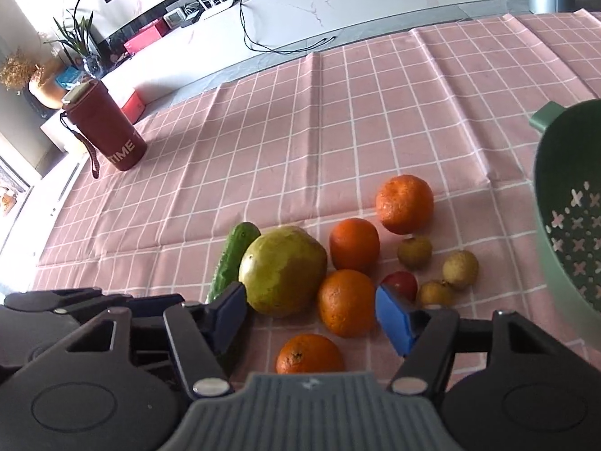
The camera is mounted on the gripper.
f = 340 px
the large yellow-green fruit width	5.6 cm
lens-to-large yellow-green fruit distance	21.7 cm
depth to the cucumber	28.2 cm
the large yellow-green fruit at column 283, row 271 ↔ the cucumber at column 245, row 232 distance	7.8 cm
